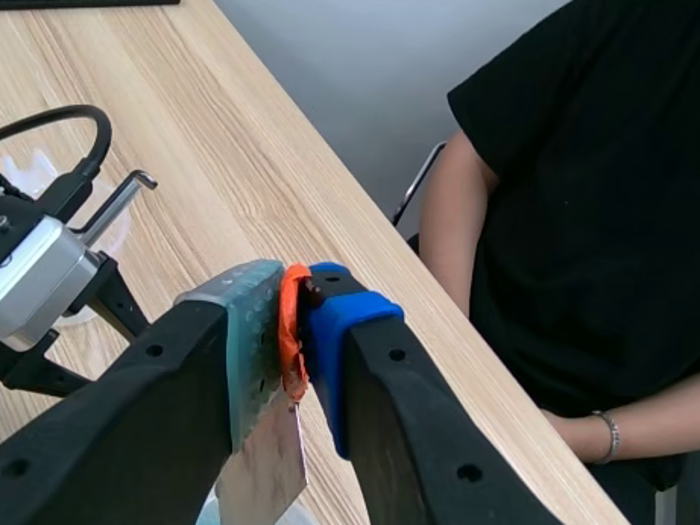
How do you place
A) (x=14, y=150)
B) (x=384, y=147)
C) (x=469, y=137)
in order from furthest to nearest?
1. (x=384, y=147)
2. (x=469, y=137)
3. (x=14, y=150)

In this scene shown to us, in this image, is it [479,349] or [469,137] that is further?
[469,137]

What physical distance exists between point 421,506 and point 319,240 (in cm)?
52.0

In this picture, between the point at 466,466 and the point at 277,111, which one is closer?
the point at 466,466

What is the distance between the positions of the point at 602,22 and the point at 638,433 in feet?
1.489

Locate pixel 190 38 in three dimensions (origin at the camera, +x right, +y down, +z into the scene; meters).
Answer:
(-0.192, -0.270, 0.717)

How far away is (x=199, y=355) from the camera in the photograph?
0.091 metres

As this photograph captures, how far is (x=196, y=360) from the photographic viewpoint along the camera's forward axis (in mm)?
90

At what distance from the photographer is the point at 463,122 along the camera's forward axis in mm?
743

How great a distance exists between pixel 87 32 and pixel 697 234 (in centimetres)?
69.2

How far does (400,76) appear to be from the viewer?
945 mm

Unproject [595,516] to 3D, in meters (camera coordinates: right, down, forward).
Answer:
(0.201, 0.208, 0.478)

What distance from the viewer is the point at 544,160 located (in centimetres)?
68.6

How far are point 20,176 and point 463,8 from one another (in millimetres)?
656

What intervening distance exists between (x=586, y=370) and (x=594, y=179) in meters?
0.218

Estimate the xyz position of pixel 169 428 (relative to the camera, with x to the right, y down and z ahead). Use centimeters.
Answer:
(-2.6, 2.4, 8.4)

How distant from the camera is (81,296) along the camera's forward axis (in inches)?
10.32

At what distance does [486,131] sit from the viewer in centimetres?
72.6

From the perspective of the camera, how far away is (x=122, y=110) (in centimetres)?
61.1

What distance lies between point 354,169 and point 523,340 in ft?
1.665

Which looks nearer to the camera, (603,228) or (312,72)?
(603,228)

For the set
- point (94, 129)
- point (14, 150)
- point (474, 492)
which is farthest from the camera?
point (94, 129)

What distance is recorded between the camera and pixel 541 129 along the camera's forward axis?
689mm
